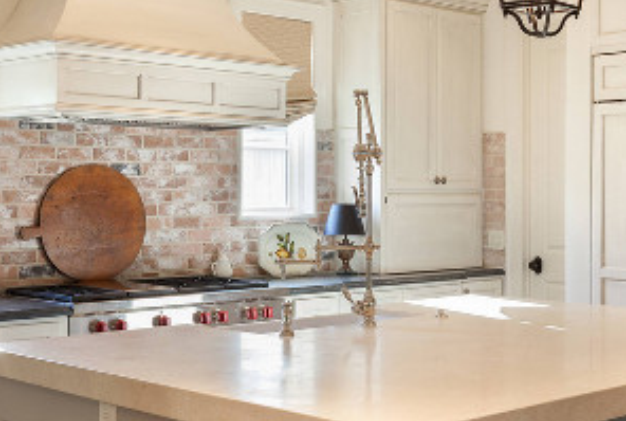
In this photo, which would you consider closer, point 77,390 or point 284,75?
point 77,390

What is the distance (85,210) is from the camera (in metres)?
5.21

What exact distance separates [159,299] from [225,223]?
1.05 meters

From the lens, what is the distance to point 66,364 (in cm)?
266

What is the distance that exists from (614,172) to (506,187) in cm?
115

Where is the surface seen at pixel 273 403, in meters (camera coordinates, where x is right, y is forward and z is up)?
(-0.08, 2.20, -0.38)

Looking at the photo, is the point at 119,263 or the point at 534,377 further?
the point at 119,263

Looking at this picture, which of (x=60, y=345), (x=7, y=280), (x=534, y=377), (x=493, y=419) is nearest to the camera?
(x=493, y=419)

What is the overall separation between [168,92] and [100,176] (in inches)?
23.8

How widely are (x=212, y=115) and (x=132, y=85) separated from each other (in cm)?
48

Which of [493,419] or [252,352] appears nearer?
[493,419]

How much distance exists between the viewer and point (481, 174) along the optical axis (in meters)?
6.69

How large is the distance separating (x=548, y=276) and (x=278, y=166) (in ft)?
5.76

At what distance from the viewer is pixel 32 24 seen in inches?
188

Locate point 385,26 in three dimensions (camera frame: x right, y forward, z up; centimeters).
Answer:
(41, 614, 104)

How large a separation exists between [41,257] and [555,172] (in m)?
3.04

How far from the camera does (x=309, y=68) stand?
6236mm

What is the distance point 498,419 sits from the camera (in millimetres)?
2103

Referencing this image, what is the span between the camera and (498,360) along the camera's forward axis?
9.05 feet

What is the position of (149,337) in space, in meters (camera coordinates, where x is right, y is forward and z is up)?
(-0.47, 3.17, -0.36)

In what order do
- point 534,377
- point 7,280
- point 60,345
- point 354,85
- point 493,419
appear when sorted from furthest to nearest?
point 354,85 > point 7,280 > point 60,345 > point 534,377 > point 493,419

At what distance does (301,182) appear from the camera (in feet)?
20.6

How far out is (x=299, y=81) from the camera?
6159mm
